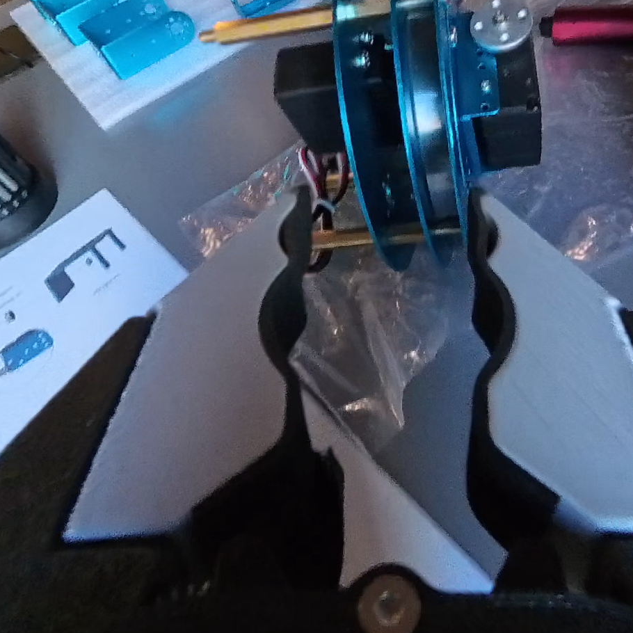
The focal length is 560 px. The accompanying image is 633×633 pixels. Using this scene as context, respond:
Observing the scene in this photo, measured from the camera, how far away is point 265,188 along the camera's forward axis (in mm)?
290

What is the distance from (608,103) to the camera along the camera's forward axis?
243mm

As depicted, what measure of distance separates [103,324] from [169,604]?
0.761ft

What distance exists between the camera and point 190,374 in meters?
0.086

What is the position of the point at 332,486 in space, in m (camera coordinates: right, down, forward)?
(0.007, 0.055, 0.195)

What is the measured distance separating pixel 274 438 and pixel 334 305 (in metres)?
0.162

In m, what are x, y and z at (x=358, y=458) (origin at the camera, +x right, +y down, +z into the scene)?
(0.016, 0.047, 0.198)

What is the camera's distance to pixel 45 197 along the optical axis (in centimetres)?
33.6

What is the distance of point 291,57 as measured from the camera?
0.551 ft

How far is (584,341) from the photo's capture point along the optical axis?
0.083 meters

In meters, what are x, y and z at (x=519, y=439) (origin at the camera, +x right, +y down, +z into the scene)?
(0.027, 0.016, 0.072)

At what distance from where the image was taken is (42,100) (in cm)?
42.3

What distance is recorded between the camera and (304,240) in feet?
0.389

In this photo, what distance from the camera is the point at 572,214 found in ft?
0.714
